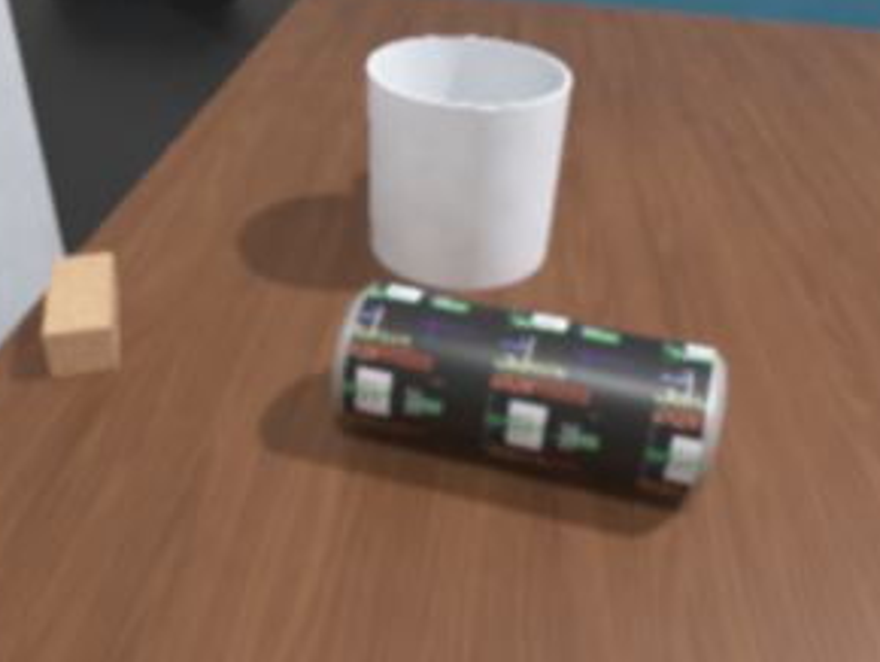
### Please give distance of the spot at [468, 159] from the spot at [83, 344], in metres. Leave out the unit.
0.17

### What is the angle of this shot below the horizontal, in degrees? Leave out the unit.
36

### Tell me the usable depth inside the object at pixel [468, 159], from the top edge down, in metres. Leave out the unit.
0.09

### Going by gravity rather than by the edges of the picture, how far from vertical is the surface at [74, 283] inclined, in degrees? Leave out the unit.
90

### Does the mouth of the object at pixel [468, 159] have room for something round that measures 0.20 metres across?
no

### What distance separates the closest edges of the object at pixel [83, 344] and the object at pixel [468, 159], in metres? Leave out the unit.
0.12

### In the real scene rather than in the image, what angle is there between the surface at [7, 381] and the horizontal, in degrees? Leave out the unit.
0

